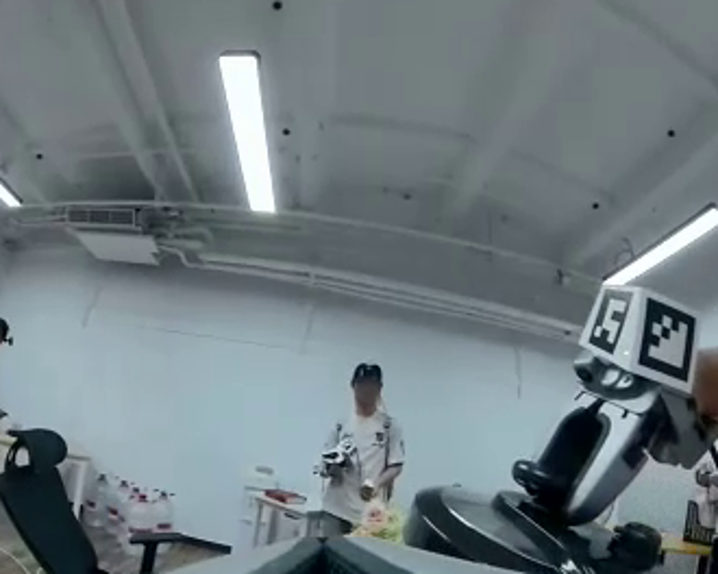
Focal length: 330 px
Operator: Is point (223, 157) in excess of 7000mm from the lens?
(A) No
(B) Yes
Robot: A
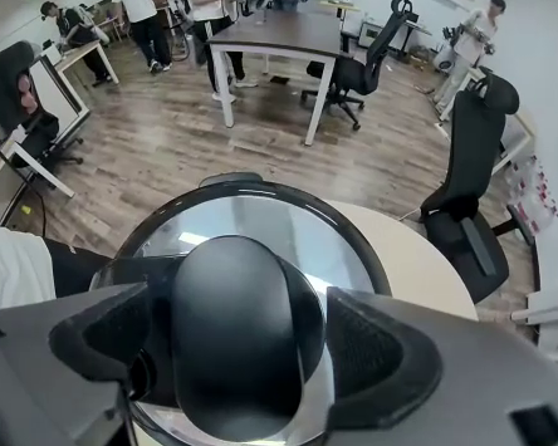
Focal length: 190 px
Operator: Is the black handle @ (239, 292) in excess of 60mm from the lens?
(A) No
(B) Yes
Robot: B
